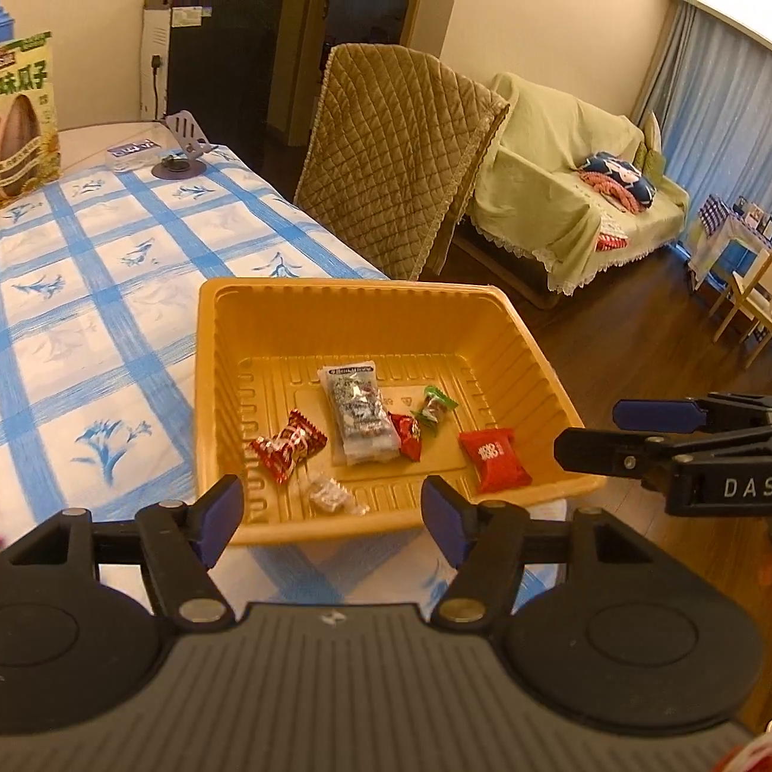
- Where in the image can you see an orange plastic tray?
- x=345, y=285
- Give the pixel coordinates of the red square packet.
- x=493, y=461
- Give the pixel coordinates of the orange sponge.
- No orange sponge in this image.
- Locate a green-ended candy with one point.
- x=434, y=410
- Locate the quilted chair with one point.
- x=392, y=167
